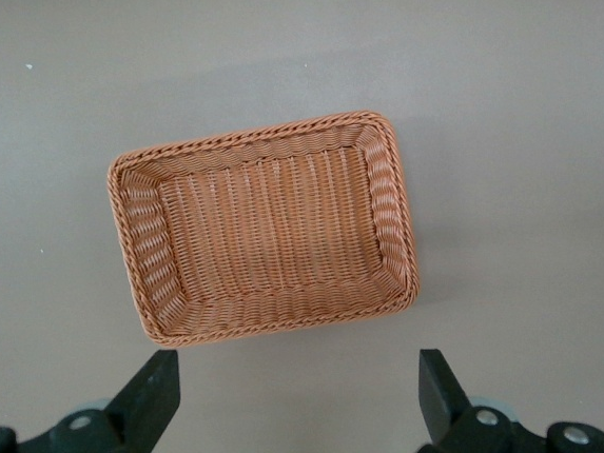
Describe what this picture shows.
An empty, woven, brown rectangular basket sits slightly tilted on a plain grey surface, with two black gripper fingers reaching in from the bottom corners.

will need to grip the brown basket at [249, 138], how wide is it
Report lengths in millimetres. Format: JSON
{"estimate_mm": 241}

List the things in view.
woven basket, grey surface, two black gripper fingers

